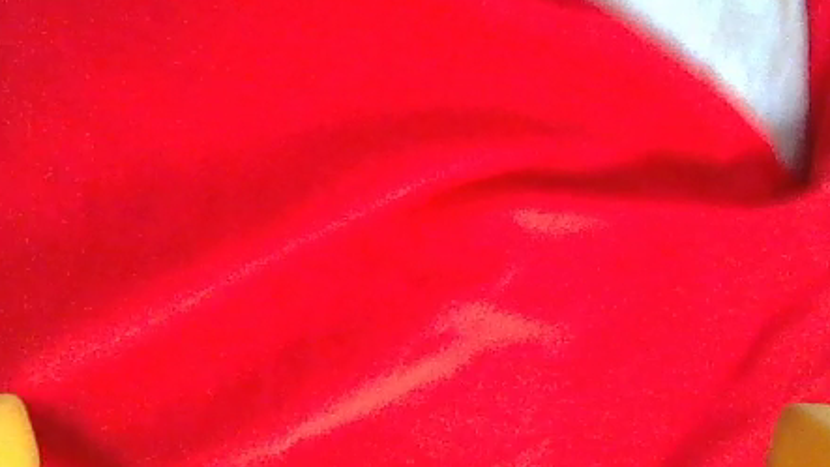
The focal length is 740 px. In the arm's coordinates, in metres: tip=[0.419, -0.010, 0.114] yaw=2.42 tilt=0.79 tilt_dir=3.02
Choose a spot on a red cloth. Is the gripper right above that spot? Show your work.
Red cloth: at (233, 139)
Where the gripper would land: (134, 306)
Error right in the image ≈ 0.024 m
Error up in the image ≈ 0.037 m
Image right, in the arm's axes = (cos(yaw), sin(yaw)) = (cos(2.42), sin(2.42)) = (-0.751, 0.661)
Image up, in the arm's axes = (-sin(yaw), cos(yaw)) = (-0.661, -0.751)
Move = error right · image right + error up · image up = 0.024 · (-0.751, 0.661) + 0.037 · (-0.661, -0.751) = (-0.042, -0.012) m
Goal = tip + move = (0.419, -0.010) + (-0.042, -0.012) = (0.377, -0.022) m
Length of the move = √((-0.042)² + (-0.012)²) = 0.044 m
Lined up (within 0.02 m)? 0.044 ≥ 0.02, so no
